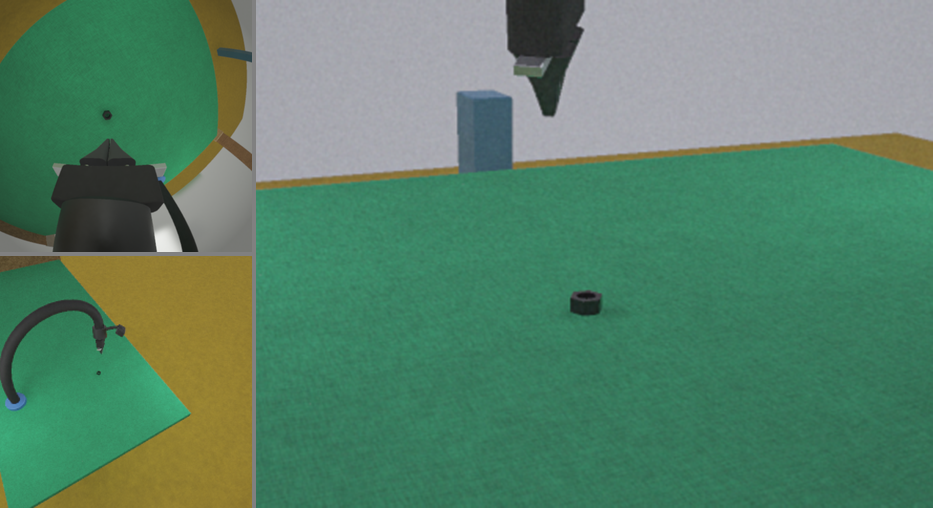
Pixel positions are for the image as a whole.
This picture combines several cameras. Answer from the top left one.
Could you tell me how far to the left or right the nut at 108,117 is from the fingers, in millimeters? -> That's 10 mm to the left.
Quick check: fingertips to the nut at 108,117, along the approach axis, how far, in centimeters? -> 12.6 cm along the approach axis.
